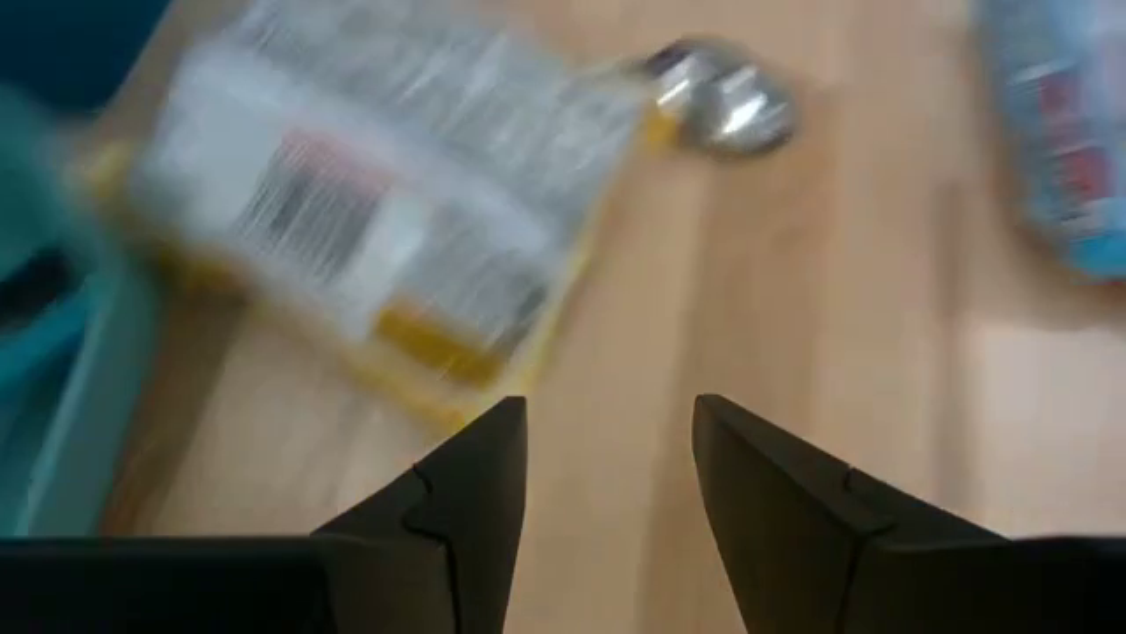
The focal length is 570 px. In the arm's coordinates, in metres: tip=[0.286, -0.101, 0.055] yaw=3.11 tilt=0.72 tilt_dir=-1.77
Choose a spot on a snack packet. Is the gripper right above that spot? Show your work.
Snack packet: pixel (379, 229)
Where the gripper would land: (571, 464)
Offset right in the image: about -0.054 m
Offset up in the image: about 0.047 m
Image right, in the arm's axes = (cos(yaw), sin(yaw)) = (cos(3.11), sin(3.11)) = (-1.000, 0.032)
Image up, in the arm's axes = (-sin(yaw), cos(yaw)) = (-0.032, -1.000)
Move = offset right * image right + offset up * image up = -0.054 * (-1.000, 0.032) + 0.047 * (-0.032, -1.000) = (0.052, -0.049) m
New position = tip + move = (0.286, -0.101) + (0.052, -0.049) = (0.338, -0.150) m
Length of the move = sqrt(0.052^2 + (-0.049)^2) = 0.071 m
Lined up (within 0.02 m)? 0.071 >= 0.02, so no
